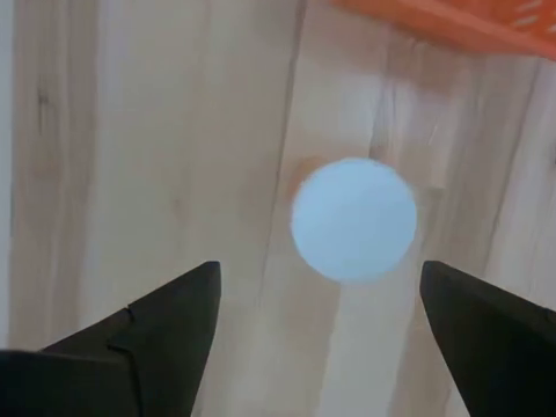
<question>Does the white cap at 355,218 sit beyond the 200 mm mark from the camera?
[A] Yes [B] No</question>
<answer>[B] No</answer>
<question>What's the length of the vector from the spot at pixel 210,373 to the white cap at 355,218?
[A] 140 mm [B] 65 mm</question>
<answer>[A] 140 mm</answer>
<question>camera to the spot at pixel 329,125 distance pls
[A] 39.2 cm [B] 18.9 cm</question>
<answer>[B] 18.9 cm</answer>
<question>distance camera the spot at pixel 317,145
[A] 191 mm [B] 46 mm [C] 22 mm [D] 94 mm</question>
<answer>[A] 191 mm</answer>
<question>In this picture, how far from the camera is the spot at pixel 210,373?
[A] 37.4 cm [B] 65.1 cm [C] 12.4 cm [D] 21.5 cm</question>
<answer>[D] 21.5 cm</answer>
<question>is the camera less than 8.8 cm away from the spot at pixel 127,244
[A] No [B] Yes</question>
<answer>[A] No</answer>
